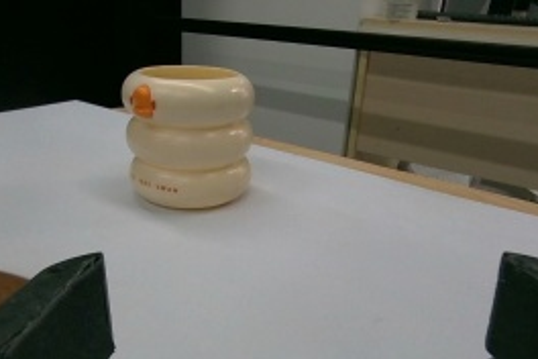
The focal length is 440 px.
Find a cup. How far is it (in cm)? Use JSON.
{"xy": [188, 135], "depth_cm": 32.4}
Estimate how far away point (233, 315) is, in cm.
24.0
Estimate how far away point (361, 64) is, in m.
1.417
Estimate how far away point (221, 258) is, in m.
0.291
